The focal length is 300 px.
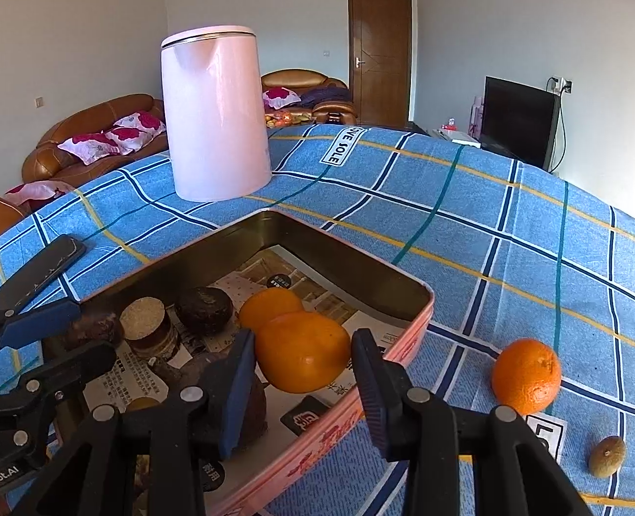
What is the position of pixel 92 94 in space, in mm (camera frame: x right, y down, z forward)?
(-2268, -1685, 2094)

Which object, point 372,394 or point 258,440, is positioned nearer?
point 372,394

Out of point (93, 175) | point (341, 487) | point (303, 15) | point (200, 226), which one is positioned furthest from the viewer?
point (303, 15)

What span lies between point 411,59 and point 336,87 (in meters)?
1.343

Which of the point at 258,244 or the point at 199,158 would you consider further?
the point at 199,158

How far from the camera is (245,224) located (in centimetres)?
22.4

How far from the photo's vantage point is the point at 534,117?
1133 mm

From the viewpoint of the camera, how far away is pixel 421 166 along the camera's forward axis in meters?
0.350

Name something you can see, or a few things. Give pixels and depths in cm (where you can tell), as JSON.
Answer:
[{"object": "orange", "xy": [303, 358], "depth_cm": 10.6}, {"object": "pink tin box", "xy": [406, 338], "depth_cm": 13.5}, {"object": "kiwi", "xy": [608, 449]}, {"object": "blue plaid tablecloth", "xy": [519, 240], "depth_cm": 26.9}]

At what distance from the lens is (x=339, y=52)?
11.137 feet

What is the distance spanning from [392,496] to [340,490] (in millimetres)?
25

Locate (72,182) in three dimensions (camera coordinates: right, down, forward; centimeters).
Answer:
(-148.7, -47.1, 135.6)

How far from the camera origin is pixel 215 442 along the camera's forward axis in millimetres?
61

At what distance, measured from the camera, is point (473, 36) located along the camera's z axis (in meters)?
1.798

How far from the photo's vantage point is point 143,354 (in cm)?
15.4

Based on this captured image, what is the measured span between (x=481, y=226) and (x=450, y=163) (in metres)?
0.098

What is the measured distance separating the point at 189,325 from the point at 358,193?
9.82 inches

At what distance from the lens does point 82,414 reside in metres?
0.120
